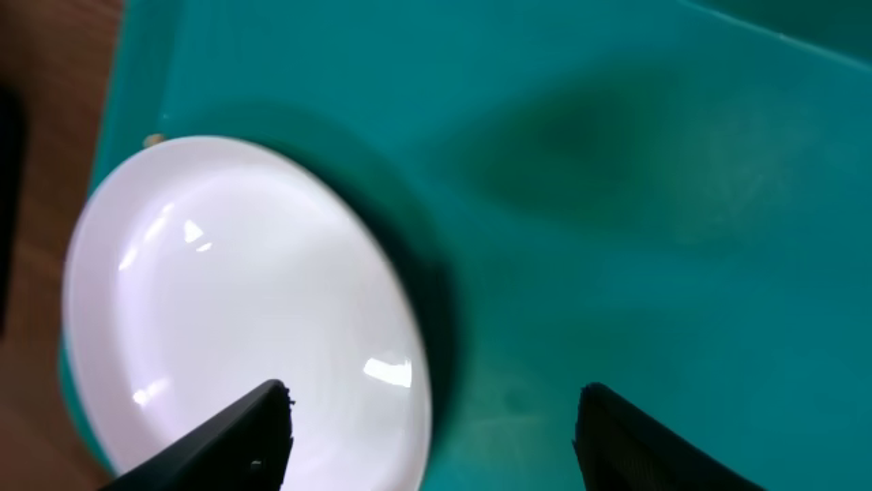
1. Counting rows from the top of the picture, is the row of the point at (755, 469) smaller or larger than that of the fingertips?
larger
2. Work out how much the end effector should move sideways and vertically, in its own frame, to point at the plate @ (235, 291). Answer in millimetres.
left by 86 millimetres, then down by 27 millimetres
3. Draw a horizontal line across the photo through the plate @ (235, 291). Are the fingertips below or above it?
below
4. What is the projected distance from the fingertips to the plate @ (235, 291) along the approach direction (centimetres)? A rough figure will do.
9 centimetres
